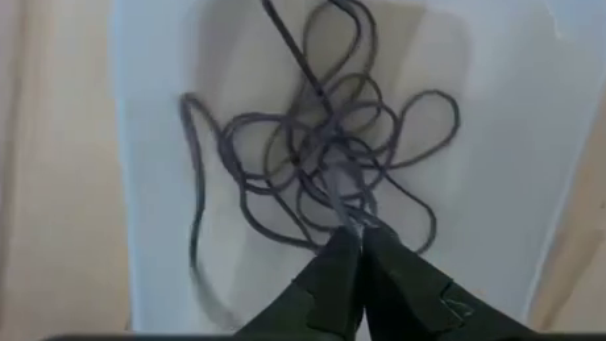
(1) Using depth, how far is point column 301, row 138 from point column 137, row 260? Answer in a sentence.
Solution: As the crow flies, point column 301, row 138 to point column 137, row 260 is 0.090 m.
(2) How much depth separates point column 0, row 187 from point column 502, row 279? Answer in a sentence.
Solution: From the viewpoint, point column 502, row 279 is farther than point column 0, row 187 by approximately 0.040 m.
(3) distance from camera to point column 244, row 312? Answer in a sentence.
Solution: Point column 244, row 312 sits 0.203 m from the camera.
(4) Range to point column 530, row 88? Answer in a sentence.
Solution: The z-distance from the camera to point column 530, row 88 is 0.178 m.
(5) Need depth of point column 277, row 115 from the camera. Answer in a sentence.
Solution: From the lens, point column 277, row 115 is about 0.170 m away.
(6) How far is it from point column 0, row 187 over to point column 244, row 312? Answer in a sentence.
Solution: As the crow flies, point column 0, row 187 to point column 244, row 312 is 0.114 m.
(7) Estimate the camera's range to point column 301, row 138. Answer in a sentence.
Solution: Relative to the camera, point column 301, row 138 sits at a depth of 0.175 m.
